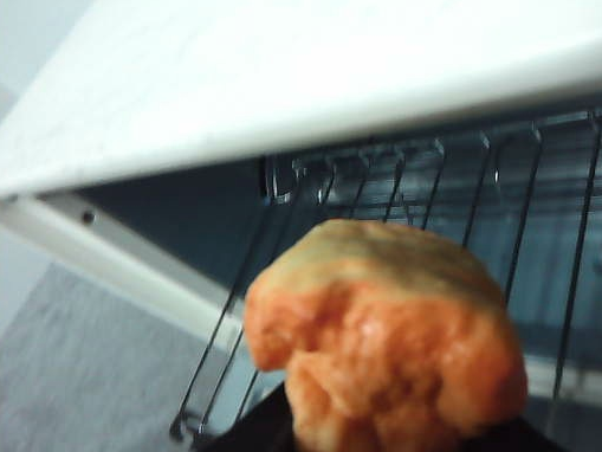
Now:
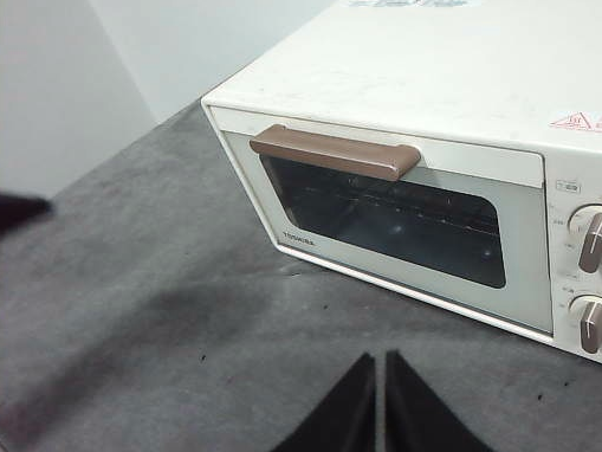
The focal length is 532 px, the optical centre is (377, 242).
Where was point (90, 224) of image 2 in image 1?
[33, 378]
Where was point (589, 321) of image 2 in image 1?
out of view
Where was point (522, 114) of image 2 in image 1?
out of view
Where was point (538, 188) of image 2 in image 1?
out of view
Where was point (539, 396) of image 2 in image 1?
out of view
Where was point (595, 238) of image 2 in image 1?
out of view
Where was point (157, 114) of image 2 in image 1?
hidden
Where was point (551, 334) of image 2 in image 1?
out of view
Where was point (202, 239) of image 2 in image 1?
[158, 361]
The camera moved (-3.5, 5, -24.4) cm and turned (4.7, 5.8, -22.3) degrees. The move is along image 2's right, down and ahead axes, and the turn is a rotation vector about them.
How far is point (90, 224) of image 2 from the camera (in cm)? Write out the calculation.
Same point in image 1: (33, 378)
Lens distortion: small
With the camera's turn undone = (33, 378) rotated by (-4.7, -5.8, 22.3) degrees = (-92, 270)
Disparity in x = -92 − 90 = -182 px
Pixels from centre = -92 − 377 = -469 px
Depth = (focal length × move right − pixels from centre × move ahead) ÷ disparity = (532 × (-3.5) − (-469) × (-24.4)) ÷ (-182) = (-1862 − 11443.6) ÷ (-182) = -13305.6 ÷ (-182) = 73.1 cm
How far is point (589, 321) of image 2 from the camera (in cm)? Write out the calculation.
Same point in image 1: out of view, so can't triangulate
Estimated depth ≈ 32.7 cm
